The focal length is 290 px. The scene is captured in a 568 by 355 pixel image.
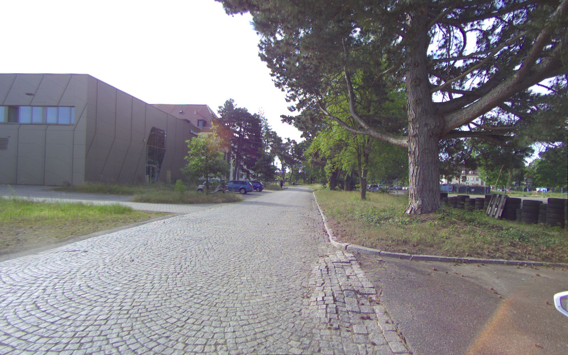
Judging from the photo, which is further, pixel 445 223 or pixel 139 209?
pixel 139 209

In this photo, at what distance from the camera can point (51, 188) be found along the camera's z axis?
21.6 meters

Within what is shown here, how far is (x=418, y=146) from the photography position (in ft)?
30.8

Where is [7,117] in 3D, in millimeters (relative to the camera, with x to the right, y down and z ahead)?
(-28764, -6196, 30041)

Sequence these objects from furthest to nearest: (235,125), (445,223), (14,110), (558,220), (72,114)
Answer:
(235,125)
(14,110)
(72,114)
(558,220)
(445,223)

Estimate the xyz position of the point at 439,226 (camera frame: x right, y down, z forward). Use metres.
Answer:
(3.97, 1.17, 7.54)

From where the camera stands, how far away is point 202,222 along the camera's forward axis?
9767 millimetres

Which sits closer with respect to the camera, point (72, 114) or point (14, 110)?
point (72, 114)

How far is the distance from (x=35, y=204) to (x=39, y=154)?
19.7 meters

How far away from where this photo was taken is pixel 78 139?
86.4 feet

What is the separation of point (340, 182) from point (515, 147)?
35.0m

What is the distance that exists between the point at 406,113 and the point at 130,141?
105 ft

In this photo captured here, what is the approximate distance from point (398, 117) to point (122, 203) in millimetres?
15660

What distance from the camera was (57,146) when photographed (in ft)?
87.2

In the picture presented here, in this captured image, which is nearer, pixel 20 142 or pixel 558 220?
pixel 558 220

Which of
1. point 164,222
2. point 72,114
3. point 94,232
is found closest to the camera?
point 94,232

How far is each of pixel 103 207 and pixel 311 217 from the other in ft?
27.8

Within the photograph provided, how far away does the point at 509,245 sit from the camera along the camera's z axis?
6.35m

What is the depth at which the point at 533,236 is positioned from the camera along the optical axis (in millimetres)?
7118

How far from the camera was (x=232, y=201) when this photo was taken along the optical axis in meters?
19.2

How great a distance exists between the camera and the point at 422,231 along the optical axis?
7.22m

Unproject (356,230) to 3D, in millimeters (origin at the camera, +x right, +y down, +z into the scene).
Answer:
(1853, 1266, 7643)

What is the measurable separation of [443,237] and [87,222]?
10.1 m
